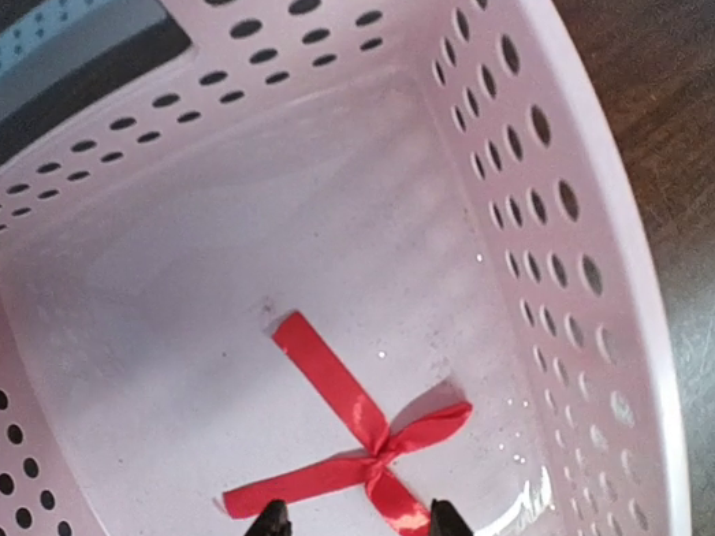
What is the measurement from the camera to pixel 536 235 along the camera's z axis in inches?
3.99

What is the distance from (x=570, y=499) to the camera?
0.135 metres

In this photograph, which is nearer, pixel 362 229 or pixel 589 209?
pixel 589 209

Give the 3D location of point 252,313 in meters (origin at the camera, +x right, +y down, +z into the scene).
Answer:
(-0.035, 0.015, 0.152)

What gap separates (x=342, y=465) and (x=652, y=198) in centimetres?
15.0

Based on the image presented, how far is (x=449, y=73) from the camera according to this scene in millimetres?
116

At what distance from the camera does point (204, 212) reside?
151mm

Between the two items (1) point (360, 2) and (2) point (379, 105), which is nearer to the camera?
(1) point (360, 2)

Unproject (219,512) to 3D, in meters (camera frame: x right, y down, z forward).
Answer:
(-0.054, 0.095, 0.158)

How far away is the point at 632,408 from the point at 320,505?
12.0cm

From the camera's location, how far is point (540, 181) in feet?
0.288

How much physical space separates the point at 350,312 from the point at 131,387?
0.089 m

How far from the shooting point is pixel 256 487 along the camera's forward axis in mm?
155

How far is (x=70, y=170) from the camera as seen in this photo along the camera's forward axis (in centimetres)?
12.6

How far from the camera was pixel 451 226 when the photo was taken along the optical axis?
147 millimetres

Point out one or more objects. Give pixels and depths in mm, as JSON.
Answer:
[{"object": "red ribbon bow", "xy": [375, 453], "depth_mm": 152}]

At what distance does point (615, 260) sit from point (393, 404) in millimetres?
101

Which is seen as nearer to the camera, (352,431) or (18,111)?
(18,111)
